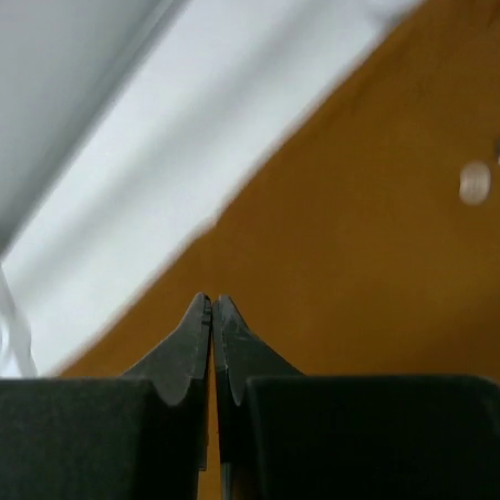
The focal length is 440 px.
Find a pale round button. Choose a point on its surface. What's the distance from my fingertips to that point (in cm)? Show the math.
Where the fingertips would meet: at (208, 306), depth ~ 14.9 cm
Pale round button: at (475, 183), depth ~ 25.7 cm
Forward = object depth - fingertip depth = 25.7 - 14.9 = 10.8 cm
Right of the fingertips ~ 15.8 cm
Down from the fingertips ~ -5.6 cm
Distance = sqrt(forward**2 + right**2 + down**2) = sqrt(10.8**2 + 15.8**2 + (-5.6)**2) = 19.9 cm
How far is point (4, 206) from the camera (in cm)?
57.2
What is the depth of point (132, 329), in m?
0.405
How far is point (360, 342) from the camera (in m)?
0.286
